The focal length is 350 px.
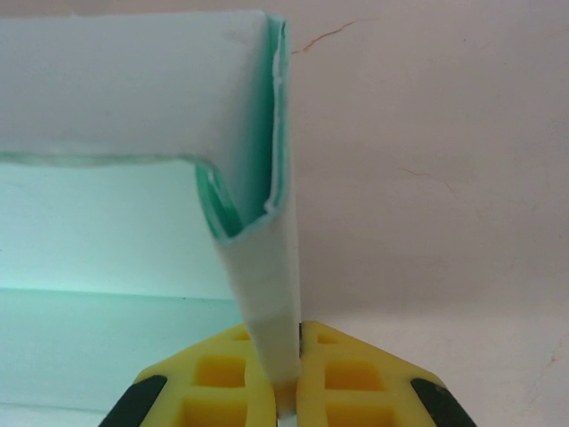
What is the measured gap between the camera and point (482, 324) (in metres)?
0.131

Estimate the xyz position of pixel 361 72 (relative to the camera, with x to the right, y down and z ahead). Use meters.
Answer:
(0.032, -0.058, 0.144)

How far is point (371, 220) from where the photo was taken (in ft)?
0.452

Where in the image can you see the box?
(133, 88)

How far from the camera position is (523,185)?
0.446 ft

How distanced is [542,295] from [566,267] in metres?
0.014

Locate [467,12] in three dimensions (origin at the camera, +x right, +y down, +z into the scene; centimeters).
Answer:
(7.6, -8.3, 14.5)

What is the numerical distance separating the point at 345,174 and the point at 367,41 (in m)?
0.057

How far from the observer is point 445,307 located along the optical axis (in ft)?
0.435

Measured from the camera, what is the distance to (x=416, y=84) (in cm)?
14.3

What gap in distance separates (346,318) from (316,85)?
94 mm

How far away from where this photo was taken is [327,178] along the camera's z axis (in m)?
0.140

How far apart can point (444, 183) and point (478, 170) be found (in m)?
0.014

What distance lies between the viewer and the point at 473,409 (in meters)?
0.128

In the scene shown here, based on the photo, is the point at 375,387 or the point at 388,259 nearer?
the point at 375,387

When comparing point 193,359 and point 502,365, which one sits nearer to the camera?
point 193,359

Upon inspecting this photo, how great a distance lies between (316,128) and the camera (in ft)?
0.468
